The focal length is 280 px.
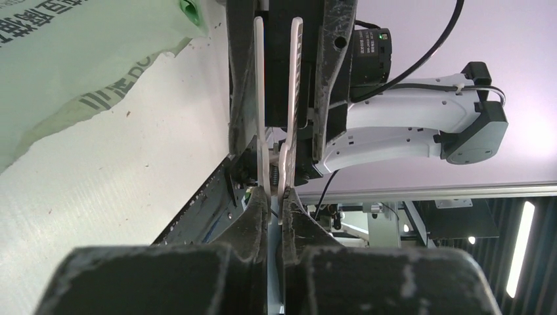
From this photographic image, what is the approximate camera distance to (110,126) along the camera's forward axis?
9.06 inches

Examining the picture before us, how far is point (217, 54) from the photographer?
1.534ft

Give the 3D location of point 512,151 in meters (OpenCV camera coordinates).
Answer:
(0.638, -0.019, 0.767)

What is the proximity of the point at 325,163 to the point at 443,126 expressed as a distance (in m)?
0.183

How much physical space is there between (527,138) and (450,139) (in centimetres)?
55.9

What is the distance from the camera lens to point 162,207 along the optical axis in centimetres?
29.3

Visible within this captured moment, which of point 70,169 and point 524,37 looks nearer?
point 70,169

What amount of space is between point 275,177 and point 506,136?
34.47 inches

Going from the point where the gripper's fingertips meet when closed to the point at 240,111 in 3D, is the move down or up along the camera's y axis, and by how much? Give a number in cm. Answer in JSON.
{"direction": "up", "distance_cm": 4.4}

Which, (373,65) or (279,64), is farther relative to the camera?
(373,65)

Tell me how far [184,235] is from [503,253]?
12.787 ft

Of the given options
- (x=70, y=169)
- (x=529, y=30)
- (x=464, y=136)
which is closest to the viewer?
(x=70, y=169)

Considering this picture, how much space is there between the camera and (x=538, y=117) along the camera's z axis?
0.724 metres

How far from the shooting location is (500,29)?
665 mm

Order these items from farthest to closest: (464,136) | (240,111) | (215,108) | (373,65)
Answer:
(215,108) → (464,136) → (373,65) → (240,111)

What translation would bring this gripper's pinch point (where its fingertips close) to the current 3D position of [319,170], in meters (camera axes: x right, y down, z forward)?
(0.070, 0.002, 0.336)

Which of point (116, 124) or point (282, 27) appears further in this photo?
point (116, 124)

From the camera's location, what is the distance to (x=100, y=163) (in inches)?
8.58

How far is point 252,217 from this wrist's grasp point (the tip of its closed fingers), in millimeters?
51

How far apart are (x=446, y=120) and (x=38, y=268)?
0.417 meters

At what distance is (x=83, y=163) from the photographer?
8.03 inches

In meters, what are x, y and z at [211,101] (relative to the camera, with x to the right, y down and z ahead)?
(-0.105, -0.089, 0.436)

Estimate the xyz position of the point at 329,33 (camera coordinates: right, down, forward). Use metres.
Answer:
(0.032, -0.080, 0.180)

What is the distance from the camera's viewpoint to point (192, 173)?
360 millimetres

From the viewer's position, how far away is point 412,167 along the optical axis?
840 mm

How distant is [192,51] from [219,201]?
219 millimetres

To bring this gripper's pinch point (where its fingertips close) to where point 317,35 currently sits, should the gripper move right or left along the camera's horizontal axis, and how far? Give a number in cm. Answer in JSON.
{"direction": "right", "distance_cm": 2.8}
